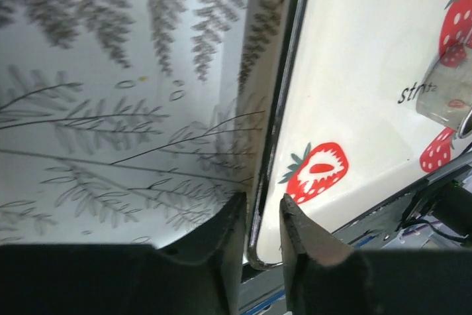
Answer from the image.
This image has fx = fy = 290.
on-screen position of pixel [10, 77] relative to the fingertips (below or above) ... above
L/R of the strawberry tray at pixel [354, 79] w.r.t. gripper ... right
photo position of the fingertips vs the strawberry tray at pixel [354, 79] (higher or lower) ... lower
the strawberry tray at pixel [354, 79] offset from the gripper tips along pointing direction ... 0.046 metres
